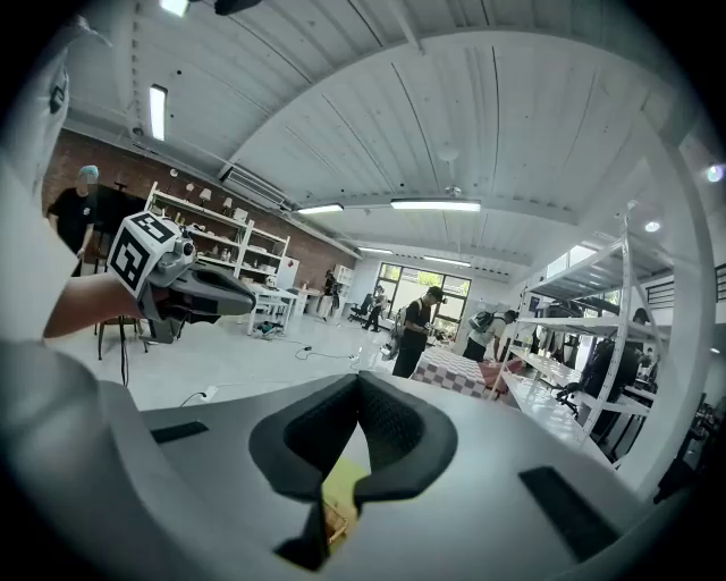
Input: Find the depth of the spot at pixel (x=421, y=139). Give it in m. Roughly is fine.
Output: 1.42 m
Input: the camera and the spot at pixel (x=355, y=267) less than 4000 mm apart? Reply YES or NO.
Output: NO
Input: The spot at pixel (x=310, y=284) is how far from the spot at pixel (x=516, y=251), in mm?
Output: 5628 mm
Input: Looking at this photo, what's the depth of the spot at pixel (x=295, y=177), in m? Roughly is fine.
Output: 2.69 m
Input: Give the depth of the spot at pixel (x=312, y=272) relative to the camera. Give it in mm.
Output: 5374 mm
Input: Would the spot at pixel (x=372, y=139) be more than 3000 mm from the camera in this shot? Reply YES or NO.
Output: NO
